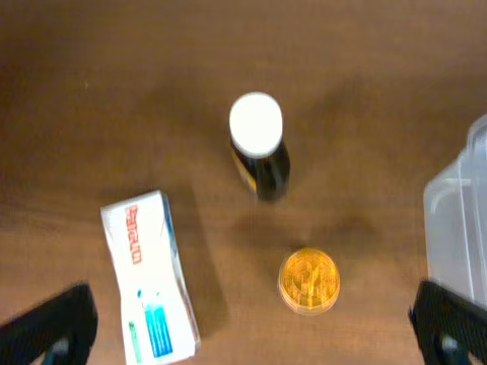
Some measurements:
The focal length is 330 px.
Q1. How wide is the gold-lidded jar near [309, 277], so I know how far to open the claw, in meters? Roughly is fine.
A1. 0.04

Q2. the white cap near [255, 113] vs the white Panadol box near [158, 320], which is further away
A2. white Panadol box

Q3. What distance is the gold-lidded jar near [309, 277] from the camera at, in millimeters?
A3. 215

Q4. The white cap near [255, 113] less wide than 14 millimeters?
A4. no

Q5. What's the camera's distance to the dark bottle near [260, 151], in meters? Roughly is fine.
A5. 0.19

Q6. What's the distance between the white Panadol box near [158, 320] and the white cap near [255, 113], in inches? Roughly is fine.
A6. 6

